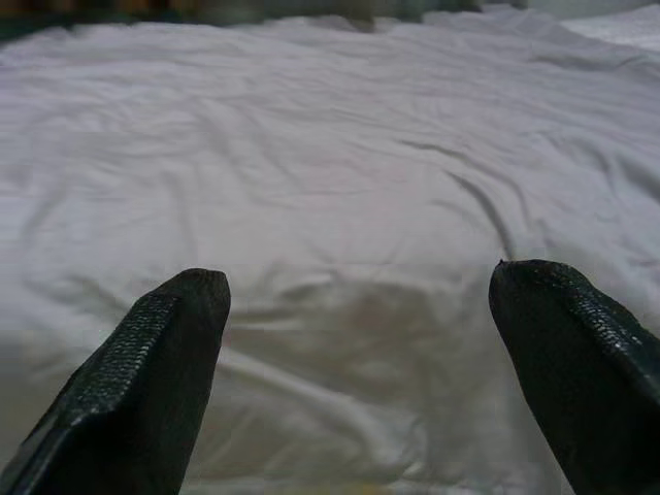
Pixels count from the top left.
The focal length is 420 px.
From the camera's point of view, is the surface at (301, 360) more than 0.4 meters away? no
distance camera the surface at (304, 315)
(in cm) 28.6
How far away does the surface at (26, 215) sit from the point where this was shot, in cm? 33.2
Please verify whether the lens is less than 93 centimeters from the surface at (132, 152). yes
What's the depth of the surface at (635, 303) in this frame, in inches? 11.1
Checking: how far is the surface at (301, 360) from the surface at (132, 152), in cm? 28.8
